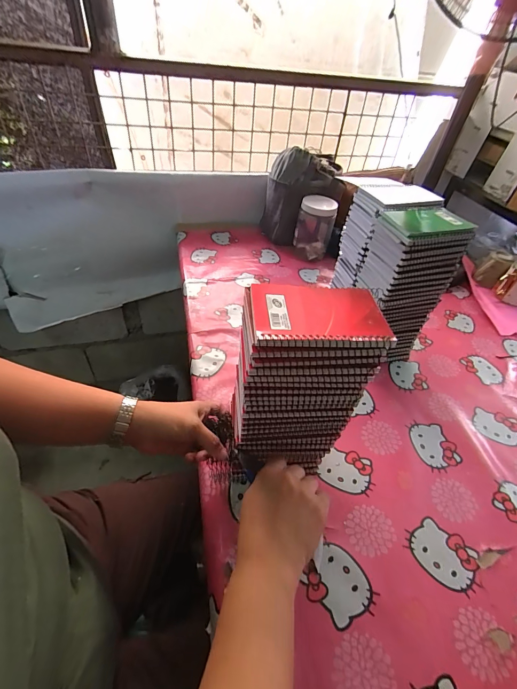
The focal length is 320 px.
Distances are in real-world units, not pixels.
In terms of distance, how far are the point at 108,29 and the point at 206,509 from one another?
93.6 cm

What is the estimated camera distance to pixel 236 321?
28.56 inches

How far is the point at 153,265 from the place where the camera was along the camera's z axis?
3.452ft

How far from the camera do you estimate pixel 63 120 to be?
0.845 m

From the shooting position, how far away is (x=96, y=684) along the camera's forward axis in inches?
10.81

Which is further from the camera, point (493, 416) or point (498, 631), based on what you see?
point (493, 416)

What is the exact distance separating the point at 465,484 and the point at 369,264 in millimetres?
389

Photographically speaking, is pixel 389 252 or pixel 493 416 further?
pixel 493 416

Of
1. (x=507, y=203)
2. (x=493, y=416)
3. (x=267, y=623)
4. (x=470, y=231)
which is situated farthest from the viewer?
(x=507, y=203)

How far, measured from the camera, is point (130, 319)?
116.4 cm

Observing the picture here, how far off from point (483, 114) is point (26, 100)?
1302 millimetres

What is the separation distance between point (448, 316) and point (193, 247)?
0.702m

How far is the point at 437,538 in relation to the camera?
444 millimetres

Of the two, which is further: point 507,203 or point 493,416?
point 507,203

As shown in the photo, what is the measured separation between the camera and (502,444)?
56.1cm

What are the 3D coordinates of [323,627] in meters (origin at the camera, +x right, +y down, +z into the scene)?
(0.074, 0.321, 0.369)

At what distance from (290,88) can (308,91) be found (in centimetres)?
5.5

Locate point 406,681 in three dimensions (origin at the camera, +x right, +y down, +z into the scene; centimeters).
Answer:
(15.6, 35.6, 34.3)

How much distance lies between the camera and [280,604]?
10.21 inches

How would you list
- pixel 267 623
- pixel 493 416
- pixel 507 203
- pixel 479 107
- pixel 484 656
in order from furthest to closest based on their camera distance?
pixel 479 107 > pixel 507 203 > pixel 493 416 > pixel 484 656 > pixel 267 623

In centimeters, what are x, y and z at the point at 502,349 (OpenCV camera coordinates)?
(55.3, 1.1, 73.4)

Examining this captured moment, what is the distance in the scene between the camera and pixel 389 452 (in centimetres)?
53.3

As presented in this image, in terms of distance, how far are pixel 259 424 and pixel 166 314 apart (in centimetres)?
88.4
